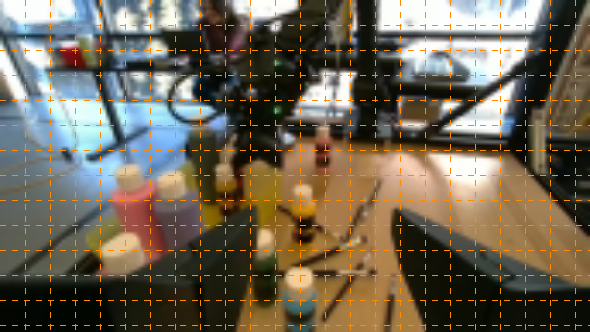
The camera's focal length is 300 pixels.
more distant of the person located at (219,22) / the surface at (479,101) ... the person located at (219,22)
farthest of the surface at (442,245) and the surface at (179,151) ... the surface at (179,151)
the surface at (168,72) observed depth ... 2.02m
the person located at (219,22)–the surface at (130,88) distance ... 1.91m
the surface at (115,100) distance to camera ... 3.83m
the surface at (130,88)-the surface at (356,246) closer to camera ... the surface at (356,246)
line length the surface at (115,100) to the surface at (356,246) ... 4.28m
